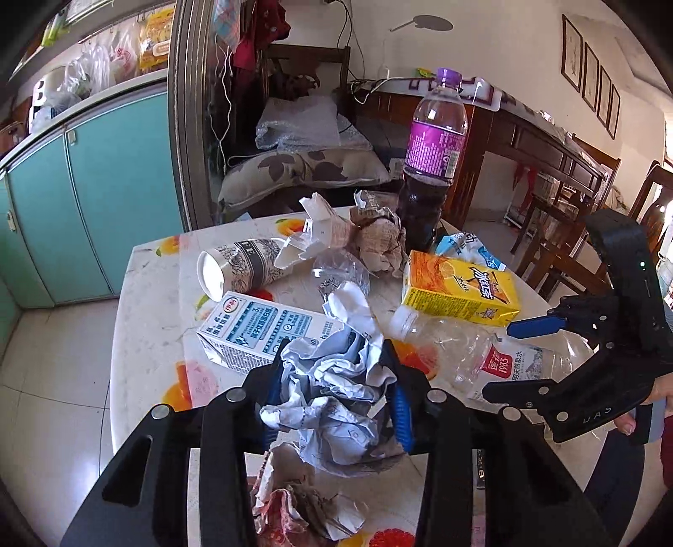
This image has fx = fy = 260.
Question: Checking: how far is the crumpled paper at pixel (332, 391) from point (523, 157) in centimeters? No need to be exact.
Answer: 67 cm

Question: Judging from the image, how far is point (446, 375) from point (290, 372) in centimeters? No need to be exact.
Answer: 17 cm

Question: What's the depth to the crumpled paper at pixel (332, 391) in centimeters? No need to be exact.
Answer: 8 cm

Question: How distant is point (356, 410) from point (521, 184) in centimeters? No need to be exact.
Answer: 217 cm

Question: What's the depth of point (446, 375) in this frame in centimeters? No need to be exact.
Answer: 20 cm

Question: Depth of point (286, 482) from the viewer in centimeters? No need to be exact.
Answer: 10 cm

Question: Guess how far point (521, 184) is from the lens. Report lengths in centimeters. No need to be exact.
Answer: 151 cm

